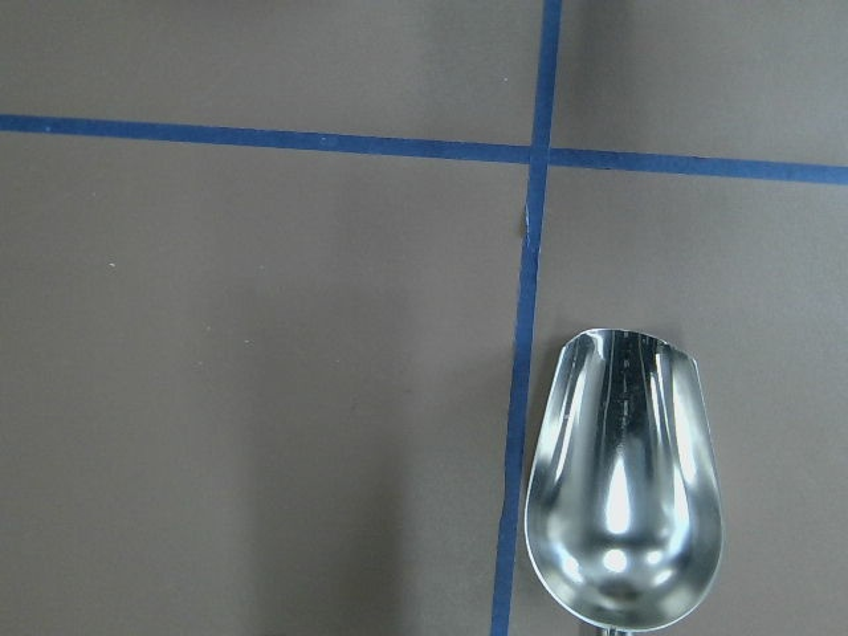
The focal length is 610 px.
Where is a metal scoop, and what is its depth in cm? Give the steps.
Location: (623, 513)
Edge pixels: (529, 490), (714, 469)
Size in pixels = sqrt((714 - 529)**2 + (490 - 469)**2) = 186 px
Physical size ~ 9.7 cm
Distance = focal length * physical size / size in pixels = 610 * 9.7 / 186 = 31.8 cm
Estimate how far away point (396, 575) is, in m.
0.351
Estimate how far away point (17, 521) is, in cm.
36.1
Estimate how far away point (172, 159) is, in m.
0.357
